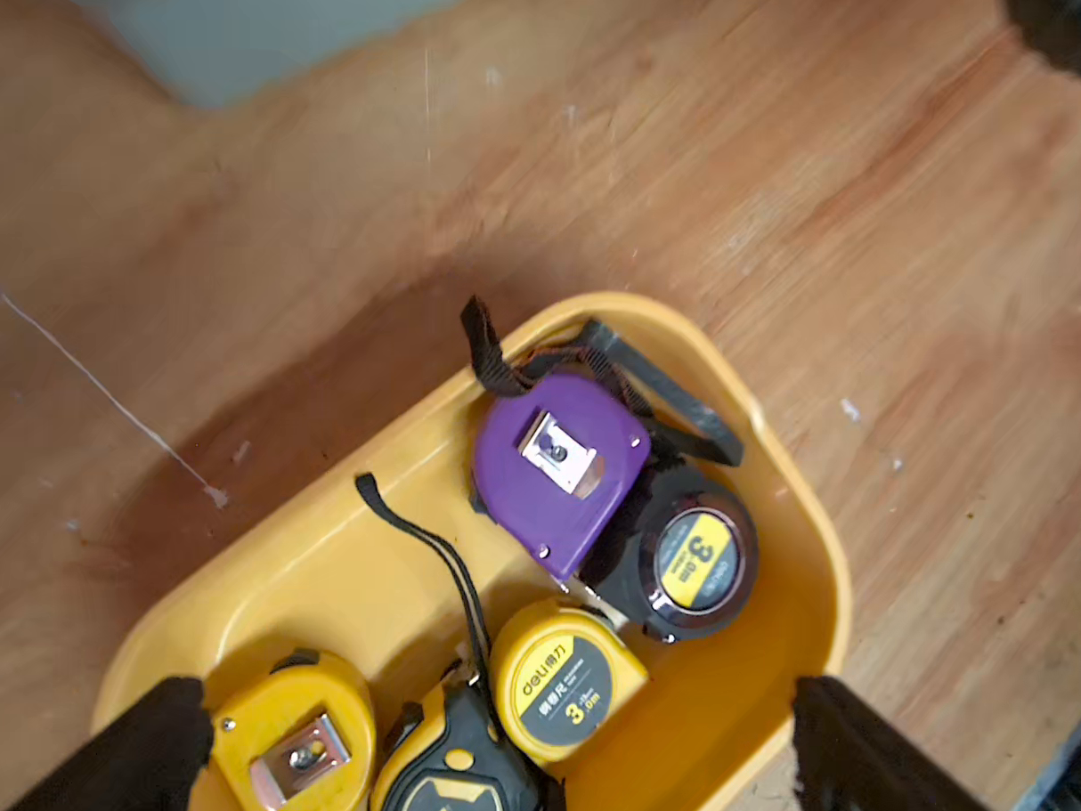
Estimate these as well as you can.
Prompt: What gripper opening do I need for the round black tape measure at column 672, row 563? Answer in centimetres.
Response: I'd put it at 6.1 cm.

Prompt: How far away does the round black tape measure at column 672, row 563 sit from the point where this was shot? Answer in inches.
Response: I'd estimate 9.3 in.

